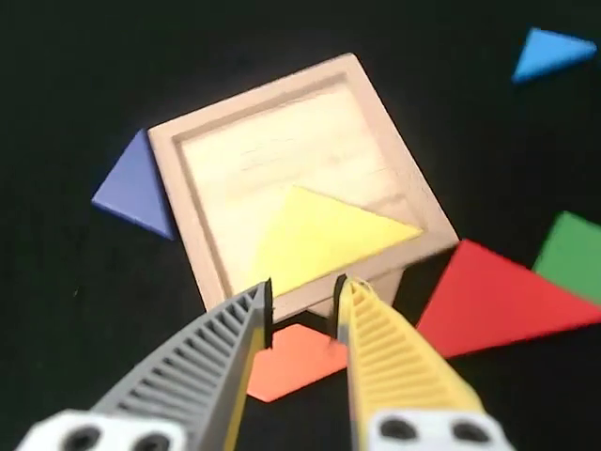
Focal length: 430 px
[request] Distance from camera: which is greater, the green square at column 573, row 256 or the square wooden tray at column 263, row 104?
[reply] That's the square wooden tray.
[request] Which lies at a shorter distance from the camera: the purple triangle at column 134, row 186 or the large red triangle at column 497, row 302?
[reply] The large red triangle is in front.
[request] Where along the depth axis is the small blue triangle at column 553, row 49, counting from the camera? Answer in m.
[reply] 0.229 meters, roughly.
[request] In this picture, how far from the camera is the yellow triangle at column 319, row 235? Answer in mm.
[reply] I'd say 211 millimeters.
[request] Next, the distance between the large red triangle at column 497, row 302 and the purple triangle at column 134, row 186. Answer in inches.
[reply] Roughly 7.2 inches.
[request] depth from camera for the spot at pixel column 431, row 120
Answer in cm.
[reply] Estimated at 22.9 centimeters.
